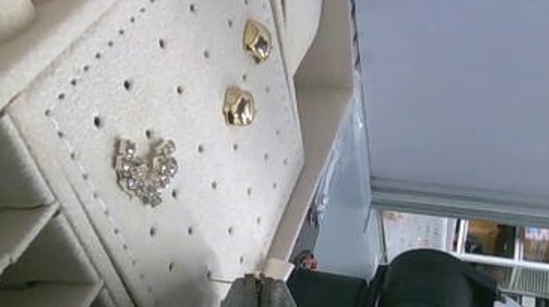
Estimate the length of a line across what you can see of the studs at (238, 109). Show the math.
True span ≈ 1.0 cm
Edges: (238, 89), (238, 126)
Span in pixels = 126 - 89 = 37 px
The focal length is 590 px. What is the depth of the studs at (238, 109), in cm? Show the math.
Depth = focal length × true span / span in pixels = 590 × 1.0 / 37 = 15.9 cm
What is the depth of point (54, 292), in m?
0.111
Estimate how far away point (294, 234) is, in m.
0.196
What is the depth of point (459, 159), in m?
0.726
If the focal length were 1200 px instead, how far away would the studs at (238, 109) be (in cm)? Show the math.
Depth = focal length × true span / span in pixels = 1200 × 1.0 / 37 = 32.4 cm
